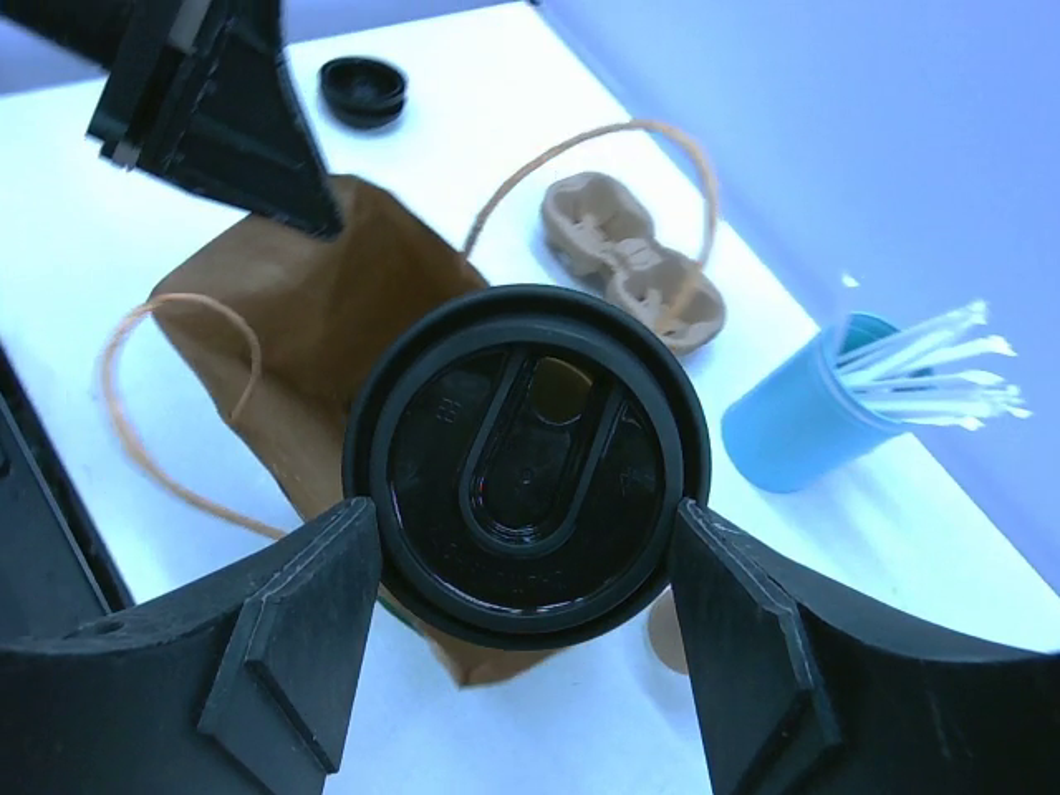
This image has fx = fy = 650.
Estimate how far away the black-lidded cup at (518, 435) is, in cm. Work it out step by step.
Physical size ≈ 7.6 cm
Endpoints: (464, 298), (597, 634)
Size in pixels = √((597 − 464)² + (634 − 298)²) = 361 px
Distance from the camera = focal length × physical size ÷ size in pixels = 650 × 7.6 ÷ 361 = 13.7 cm
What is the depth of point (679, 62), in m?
0.760
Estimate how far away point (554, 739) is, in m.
0.462
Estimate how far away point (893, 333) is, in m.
0.543
